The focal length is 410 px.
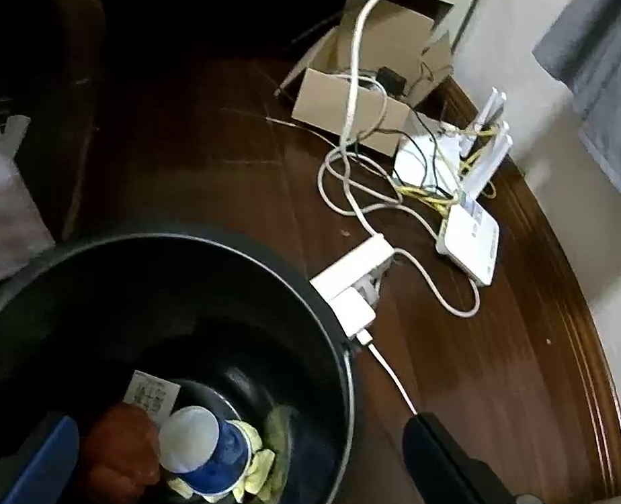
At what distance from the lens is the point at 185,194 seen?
593 mm

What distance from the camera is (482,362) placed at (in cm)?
55.3

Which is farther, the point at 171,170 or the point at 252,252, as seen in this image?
the point at 171,170

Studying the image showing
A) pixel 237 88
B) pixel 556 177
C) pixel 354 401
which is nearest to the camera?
pixel 354 401

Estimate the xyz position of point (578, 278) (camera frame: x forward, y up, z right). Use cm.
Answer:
(59.8, -3.0, 46.2)

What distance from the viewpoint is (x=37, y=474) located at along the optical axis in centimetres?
6.8

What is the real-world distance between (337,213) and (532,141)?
16.47 inches

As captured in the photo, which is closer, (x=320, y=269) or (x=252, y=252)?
(x=252, y=252)

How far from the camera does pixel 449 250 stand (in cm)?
59.7

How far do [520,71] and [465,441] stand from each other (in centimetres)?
66.9

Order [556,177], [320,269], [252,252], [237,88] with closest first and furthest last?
[252,252], [320,269], [556,177], [237,88]

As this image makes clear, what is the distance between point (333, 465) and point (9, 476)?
0.604 feet

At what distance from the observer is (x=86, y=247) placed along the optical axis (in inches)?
9.32

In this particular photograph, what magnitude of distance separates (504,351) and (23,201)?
0.62 m

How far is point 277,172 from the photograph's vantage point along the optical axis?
2.183 ft

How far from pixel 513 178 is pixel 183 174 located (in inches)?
24.07

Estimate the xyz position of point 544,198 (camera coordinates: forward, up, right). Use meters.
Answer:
(0.675, 0.109, 0.436)

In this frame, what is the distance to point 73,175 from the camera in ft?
1.53

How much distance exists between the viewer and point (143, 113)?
677 mm

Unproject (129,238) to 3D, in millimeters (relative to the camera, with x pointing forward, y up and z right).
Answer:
(250, 10, -117)

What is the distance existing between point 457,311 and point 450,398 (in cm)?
13.4

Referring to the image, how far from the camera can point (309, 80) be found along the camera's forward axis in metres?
0.68

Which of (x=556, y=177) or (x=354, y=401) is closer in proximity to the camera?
(x=354, y=401)
